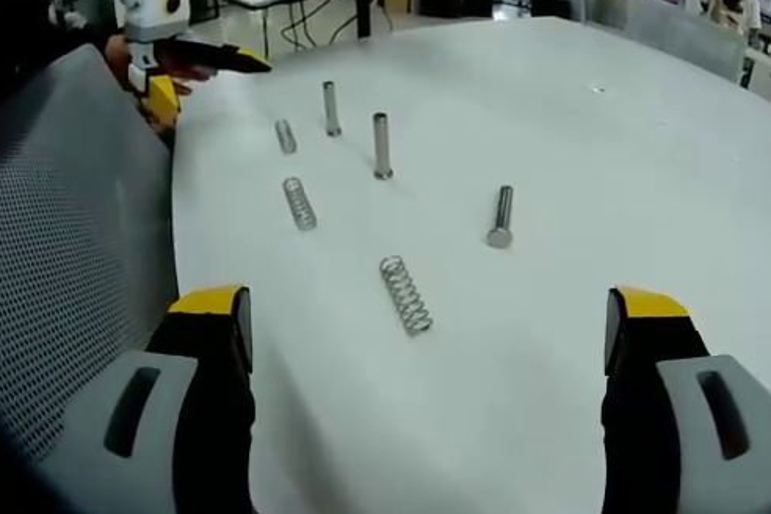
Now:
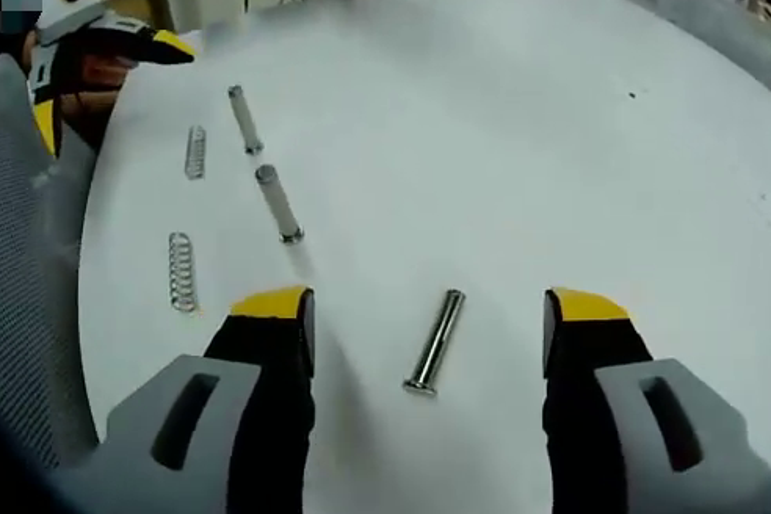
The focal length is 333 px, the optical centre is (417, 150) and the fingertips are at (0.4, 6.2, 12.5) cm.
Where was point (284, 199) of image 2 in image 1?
[386, 140]
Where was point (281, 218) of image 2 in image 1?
[379, 157]
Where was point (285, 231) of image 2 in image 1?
[380, 170]
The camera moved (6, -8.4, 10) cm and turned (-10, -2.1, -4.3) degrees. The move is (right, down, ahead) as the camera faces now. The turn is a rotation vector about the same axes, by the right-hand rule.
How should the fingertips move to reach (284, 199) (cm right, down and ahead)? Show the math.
Match in image 1: (386, 140)
Lens distortion: small
Without the rotation = (386, 140) rotated by (10, 2.1, 4.3) degrees = (401, 79)
Shift in y = 79 − 199 = -120 px
Pixels from centre = 79 − 150 = -71 px
Depth = (focal length × move down − pixels from centre × move ahead) / shift = (333 × (-8.4) − (-71) × 10) / (-120) = (-2797.2 − (-710)) / (-120) = -2087.2 / (-120) = 17.4 cm
Right of the camera ≈ -7.4 cm
Down from the camera ≈ 2.8 cm
From the fingertips = (right, down, depth) − fingertips = (-7.4, 2.8, 17.4) − (0.4, 6.2, 12.5) = (-7.8, -3.4, 4.9) cm
If I closed now, would that point be between the fingertips? no
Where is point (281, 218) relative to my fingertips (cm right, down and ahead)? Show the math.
Match in image 1: (379, 157)
Lens distortion: small
Without the rotation = (379, 157) rotated by (10, 2.1, 4.3) degrees = (393, 96)
Shift in y = 96 − 218 = -122 px
Pixels from centre = 96 − 150 = -54 px
Depth = (focal length × move down − pixels from centre × move ahead) / shift = (333 × (-8.4) − (-54) × 10) / (-122) = (-2797.2 − (-540)) / (-122) = -2257.2 / (-122) = 18.5 cm
Right of the camera ≈ -8.2 cm
Down from the camera ≈ 4.1 cm
From the fingertips = (right, down, depth) − fingertips = (-8.2, 4.1, 18.5) − (0.4, 6.2, 12.5) = (-8.6, -2.1, 6.0) cm
If I closed now, would that point be between the fingertips? no
